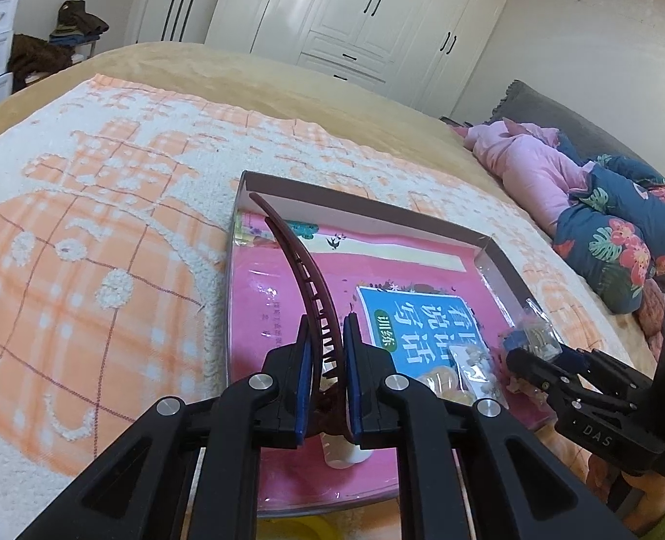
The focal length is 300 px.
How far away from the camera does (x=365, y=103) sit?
39.35 inches

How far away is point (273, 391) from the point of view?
75 mm

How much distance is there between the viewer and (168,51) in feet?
2.364

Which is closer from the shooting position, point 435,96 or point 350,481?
point 350,481

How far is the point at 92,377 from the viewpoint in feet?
0.346

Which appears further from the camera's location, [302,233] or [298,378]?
[302,233]

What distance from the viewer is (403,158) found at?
0.565 metres

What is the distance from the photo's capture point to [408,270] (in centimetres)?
27.9

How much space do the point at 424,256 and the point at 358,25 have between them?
2.504 meters

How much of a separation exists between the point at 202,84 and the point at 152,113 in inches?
9.75

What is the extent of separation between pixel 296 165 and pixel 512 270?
0.287 meters

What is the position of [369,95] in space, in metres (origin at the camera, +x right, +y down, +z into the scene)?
(0.182, -0.823, 1.240)

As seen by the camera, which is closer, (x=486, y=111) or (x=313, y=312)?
(x=313, y=312)

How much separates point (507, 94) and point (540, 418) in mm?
2342

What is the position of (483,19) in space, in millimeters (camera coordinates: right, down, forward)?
(1460, -2335, 1796)

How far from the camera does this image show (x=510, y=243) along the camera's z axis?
17.84 inches

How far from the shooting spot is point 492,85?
201.8cm

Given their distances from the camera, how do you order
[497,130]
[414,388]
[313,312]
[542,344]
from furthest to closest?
[497,130] → [542,344] → [313,312] → [414,388]

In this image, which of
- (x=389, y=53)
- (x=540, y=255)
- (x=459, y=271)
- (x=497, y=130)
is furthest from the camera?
(x=389, y=53)

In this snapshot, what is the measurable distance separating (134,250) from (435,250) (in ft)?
0.950

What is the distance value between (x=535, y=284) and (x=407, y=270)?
0.262 metres

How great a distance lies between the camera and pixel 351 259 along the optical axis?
0.254 metres

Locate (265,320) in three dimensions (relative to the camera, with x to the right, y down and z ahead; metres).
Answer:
(-0.040, 0.031, 0.178)
